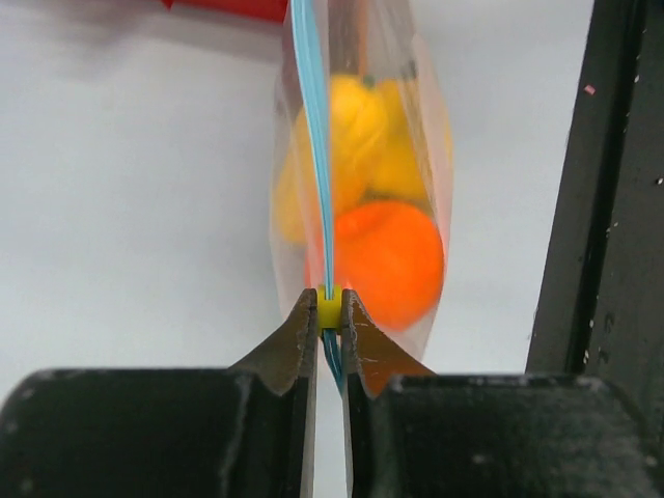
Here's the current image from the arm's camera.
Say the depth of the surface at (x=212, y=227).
39.7 centimetres
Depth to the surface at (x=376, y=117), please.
20.7 centimetres
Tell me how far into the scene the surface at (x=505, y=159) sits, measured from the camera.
35.8 centimetres
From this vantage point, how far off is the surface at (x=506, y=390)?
3.3 centimetres
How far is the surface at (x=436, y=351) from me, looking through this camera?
34.7 centimetres
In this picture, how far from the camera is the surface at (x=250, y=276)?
38.4 centimetres
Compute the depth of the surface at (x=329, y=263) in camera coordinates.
13.6 centimetres
